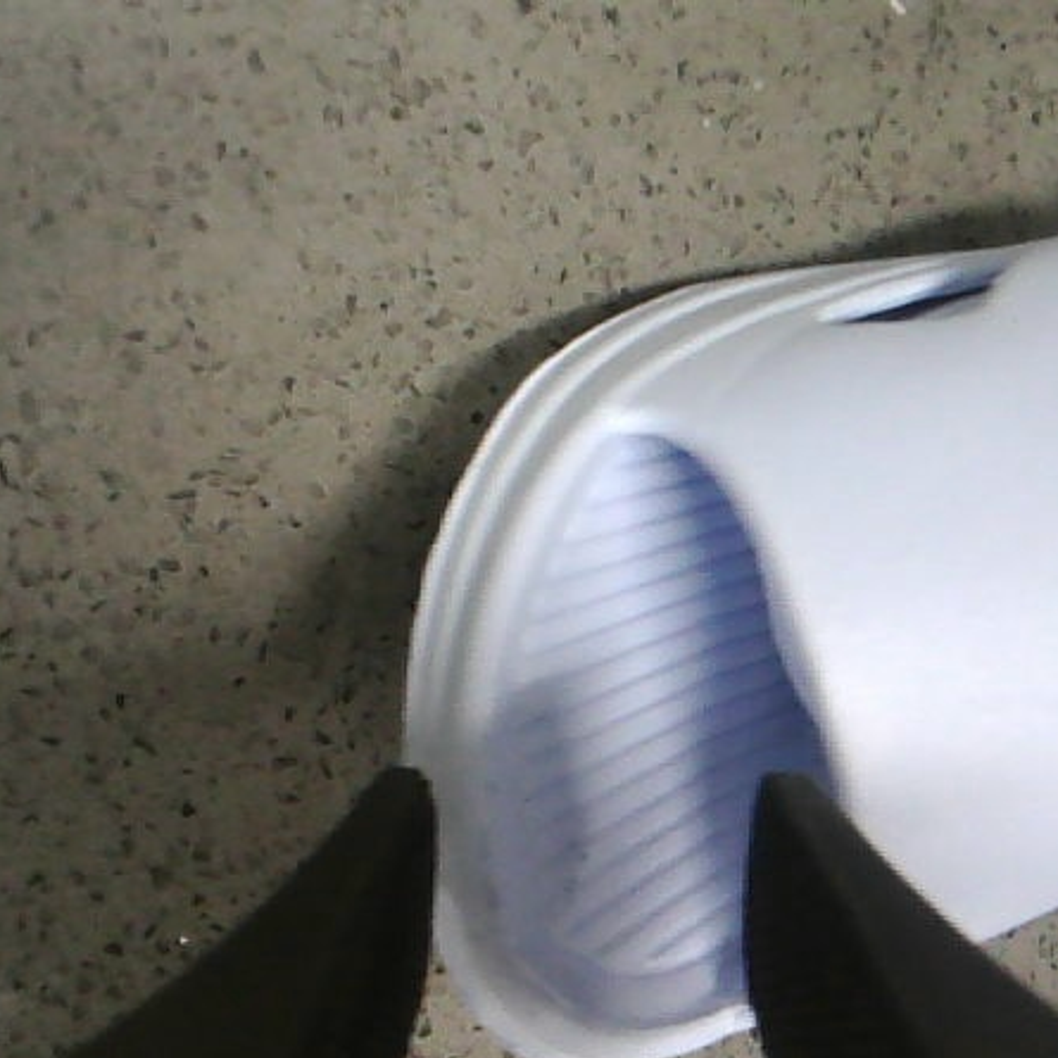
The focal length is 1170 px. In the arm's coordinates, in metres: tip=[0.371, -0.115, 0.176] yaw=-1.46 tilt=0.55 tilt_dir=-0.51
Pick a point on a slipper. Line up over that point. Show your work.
Slipper: pixel (973, 540)
Where the gripper would land: (531, 819)
Error right in the image ~ 0.050 m
Error up in the image ~ 0.035 m
Image right, in the arm's axes = (cos(yaw), sin(yaw)) = (cos(-1.46), sin(-1.46)) = (0.111, -0.994)
Image up, in the arm's axes = (-sin(yaw), cos(yaw)) = (0.994, 0.111)
Move = error right * image right + error up * image up = 0.050 * (0.111, -0.994) + 0.035 * (0.994, 0.111) = (0.040, -0.046) m
Target = tip + move = (0.371, -0.115) + (0.040, -0.046) = (0.411, -0.161) m
Length of the move = sqrt(0.040**2 + (-0.046)**2) = 0.061 m
Lined up before moving (within 0.02 m)? 0.061 >= 0.02, so no
